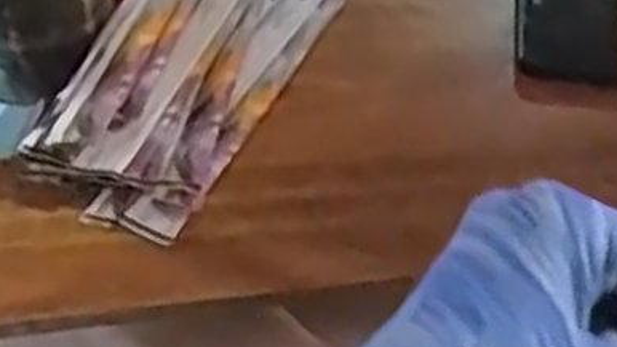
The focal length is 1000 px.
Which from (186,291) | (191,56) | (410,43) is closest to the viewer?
(186,291)

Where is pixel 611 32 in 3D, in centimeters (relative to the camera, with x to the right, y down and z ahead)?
(22.3, -10.4, 72.3)

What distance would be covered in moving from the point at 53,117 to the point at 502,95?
29.2 centimetres

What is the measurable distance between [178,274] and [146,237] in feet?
0.094

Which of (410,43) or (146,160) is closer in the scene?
(146,160)

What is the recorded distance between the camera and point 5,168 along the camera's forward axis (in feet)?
1.998

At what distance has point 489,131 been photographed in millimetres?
644

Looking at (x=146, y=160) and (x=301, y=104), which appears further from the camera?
(x=301, y=104)

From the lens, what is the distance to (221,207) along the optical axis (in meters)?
0.580

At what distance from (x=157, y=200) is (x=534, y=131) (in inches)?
9.76

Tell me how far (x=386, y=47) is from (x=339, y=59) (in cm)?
3.8

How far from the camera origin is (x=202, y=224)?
571 mm

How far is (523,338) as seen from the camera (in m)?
0.242

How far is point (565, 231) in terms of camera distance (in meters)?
0.253

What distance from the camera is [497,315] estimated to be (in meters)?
0.245

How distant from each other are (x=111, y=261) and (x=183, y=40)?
0.545 feet

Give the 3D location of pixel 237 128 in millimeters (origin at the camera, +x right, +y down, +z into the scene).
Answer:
(-44, -28, 623)

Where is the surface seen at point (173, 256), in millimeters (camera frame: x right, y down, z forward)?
(-74, 46, 561)

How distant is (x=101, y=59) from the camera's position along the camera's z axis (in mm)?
618

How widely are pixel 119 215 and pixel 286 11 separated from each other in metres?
0.223

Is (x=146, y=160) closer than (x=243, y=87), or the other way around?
(x=146, y=160)

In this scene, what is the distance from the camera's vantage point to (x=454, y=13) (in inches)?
29.63

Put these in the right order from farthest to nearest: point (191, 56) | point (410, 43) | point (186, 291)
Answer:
point (410, 43) → point (191, 56) → point (186, 291)
